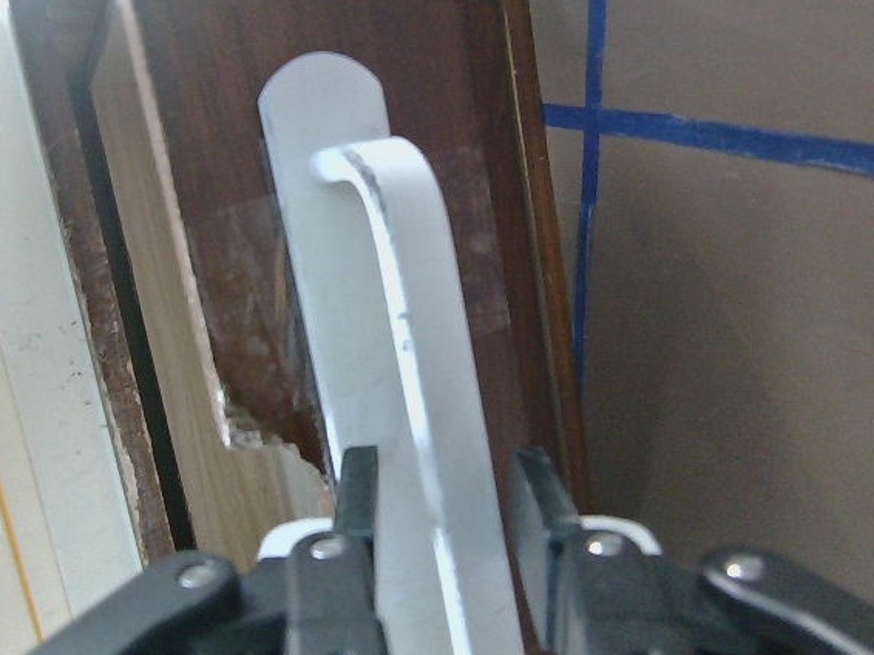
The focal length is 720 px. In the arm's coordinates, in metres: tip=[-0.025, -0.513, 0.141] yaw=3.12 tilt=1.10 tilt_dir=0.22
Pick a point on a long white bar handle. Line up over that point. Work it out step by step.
Long white bar handle: pixel (396, 244)
Where the gripper would land: (861, 333)
Gap right in the image ≈ -0.002 m
Gap up in the image ≈ 0.055 m
Image right, in the arm's axes = (cos(yaw), sin(yaw)) = (cos(3.12), sin(3.12)) = (-1.000, 0.022)
Image up, in the arm's axes = (-sin(yaw), cos(yaw)) = (-0.022, -1.000)
Move = gap right × image right + gap up × image up = -0.002 × (-1.000, 0.022) + 0.055 × (-0.022, -1.000) = (0.001, -0.055) m
New position = tip + move = (-0.025, -0.513) + (0.001, -0.055) = (-0.024, -0.568) m
Distance to move = √(0.001² + (-0.055)²) = 0.055 m
Already lined up (within 0.02 m)? 0.055 ≥ 0.02, so no
